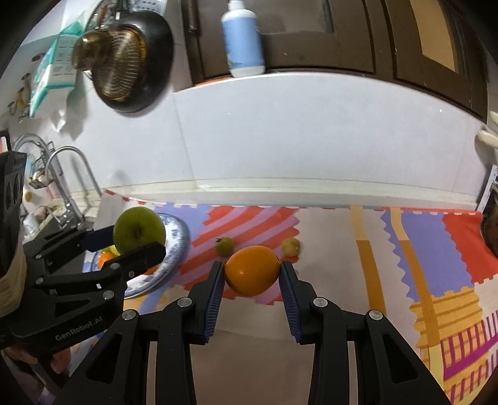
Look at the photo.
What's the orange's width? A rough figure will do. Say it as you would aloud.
three centimetres

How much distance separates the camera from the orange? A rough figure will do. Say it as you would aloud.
eleven centimetres

